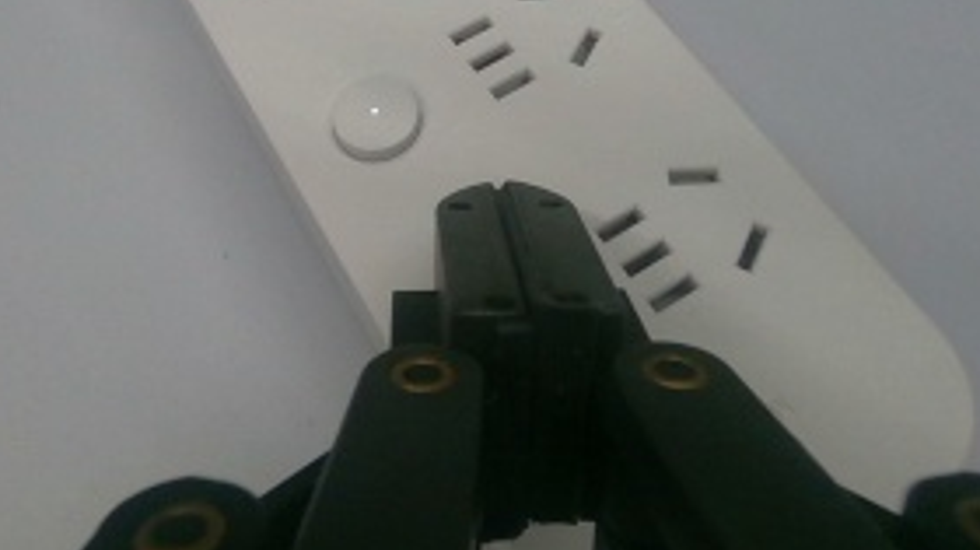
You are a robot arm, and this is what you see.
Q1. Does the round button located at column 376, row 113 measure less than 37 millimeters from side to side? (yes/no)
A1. Yes.

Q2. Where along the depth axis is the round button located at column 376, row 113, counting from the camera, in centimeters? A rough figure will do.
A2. Approx. 13 centimeters.

